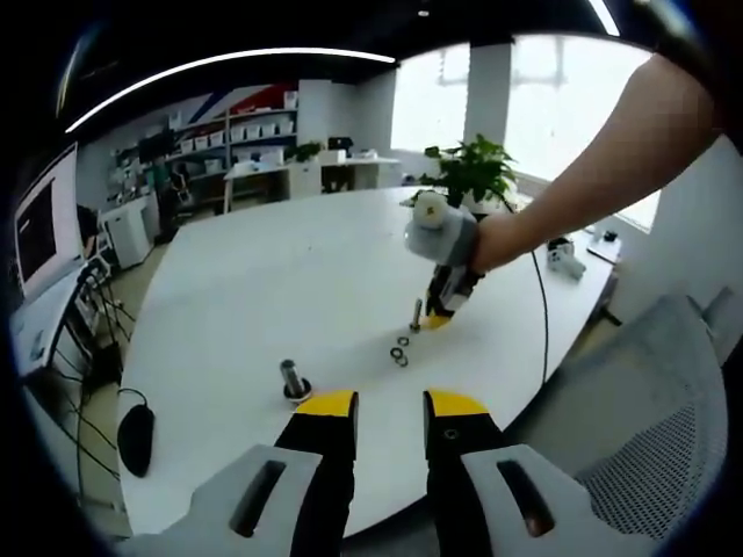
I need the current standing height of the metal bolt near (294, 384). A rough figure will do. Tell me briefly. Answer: I'd say 67 mm.
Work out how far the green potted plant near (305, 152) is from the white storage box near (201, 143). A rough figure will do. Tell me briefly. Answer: roughly 2902 mm
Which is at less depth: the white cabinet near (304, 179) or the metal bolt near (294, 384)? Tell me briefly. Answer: That would be the metal bolt.
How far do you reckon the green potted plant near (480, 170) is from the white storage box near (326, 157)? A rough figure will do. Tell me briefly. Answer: Just about 2593 mm.
